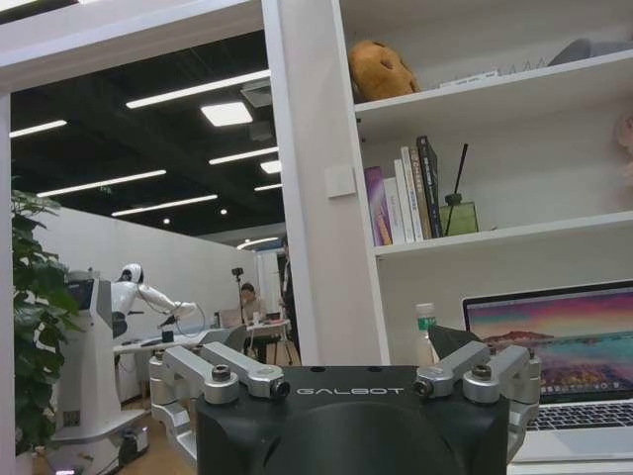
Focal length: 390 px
The depth of the spot at (272, 169) is 637.8cm.
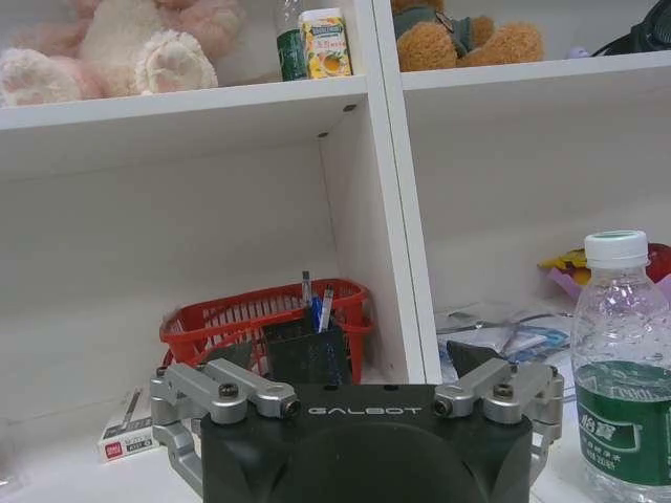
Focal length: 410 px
The depth of the spot at (436, 197) is 68.4cm.
